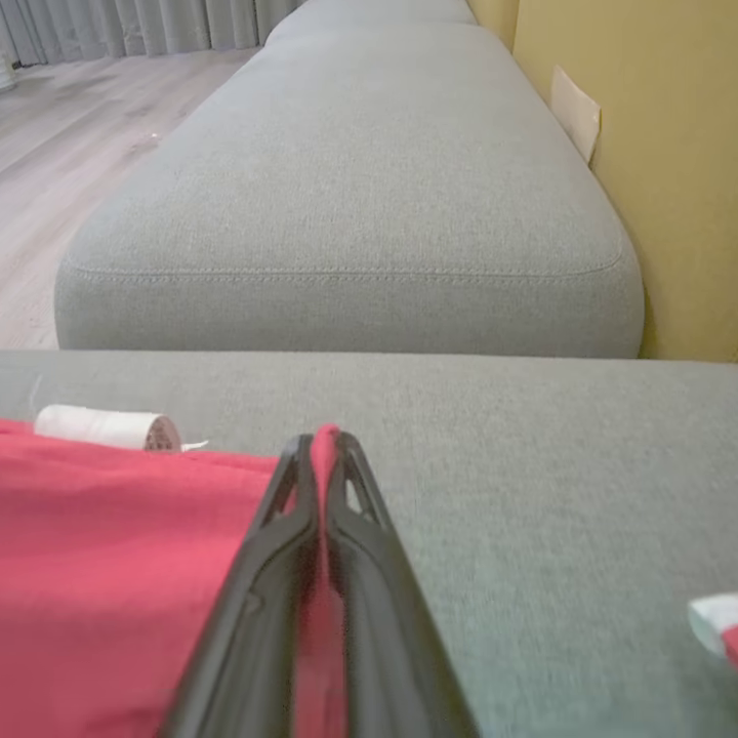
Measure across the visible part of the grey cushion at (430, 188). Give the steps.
Real span ≈ 49.0 cm
Edge pixels: (124, 183), (600, 191)
Span in the image = √((600 - 124)² + (191 - 183)²) = 476 px
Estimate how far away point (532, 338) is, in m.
0.417
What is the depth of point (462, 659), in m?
0.154
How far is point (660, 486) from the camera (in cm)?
20.3
